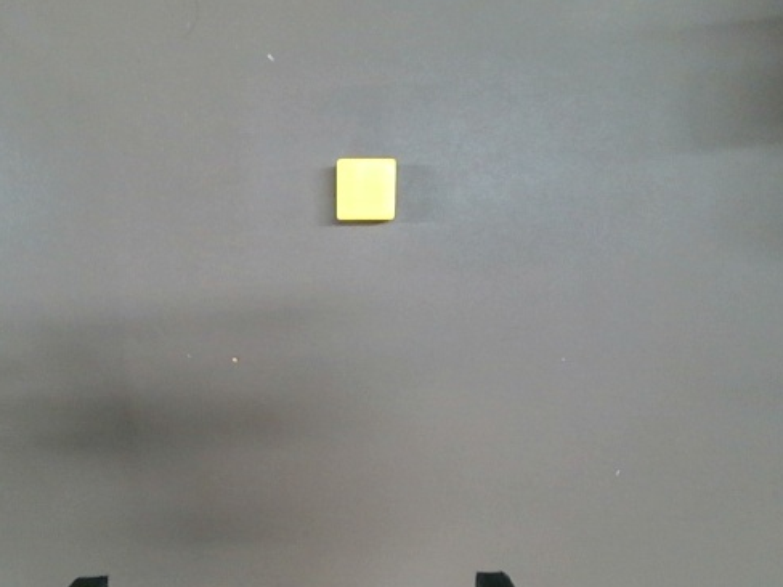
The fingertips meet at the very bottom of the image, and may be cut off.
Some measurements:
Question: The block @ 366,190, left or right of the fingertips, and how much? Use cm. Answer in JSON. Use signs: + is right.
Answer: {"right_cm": 4.1}

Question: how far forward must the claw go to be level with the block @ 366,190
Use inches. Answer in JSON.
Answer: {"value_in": 15.0}

